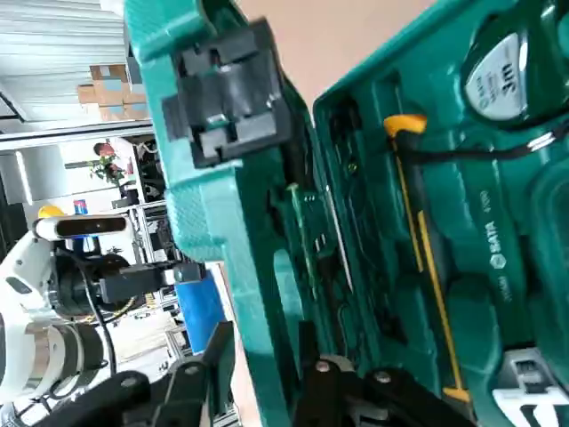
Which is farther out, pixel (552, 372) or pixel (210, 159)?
pixel (552, 372)
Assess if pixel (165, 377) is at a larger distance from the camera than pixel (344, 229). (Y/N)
N
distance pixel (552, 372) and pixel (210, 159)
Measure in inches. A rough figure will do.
around 9 inches
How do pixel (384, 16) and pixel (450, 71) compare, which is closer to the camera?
pixel (450, 71)
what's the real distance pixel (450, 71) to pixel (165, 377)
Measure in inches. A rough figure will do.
around 9 inches
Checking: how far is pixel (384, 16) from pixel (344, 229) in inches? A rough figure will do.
around 8 inches
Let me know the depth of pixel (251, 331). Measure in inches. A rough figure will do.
around 5 inches
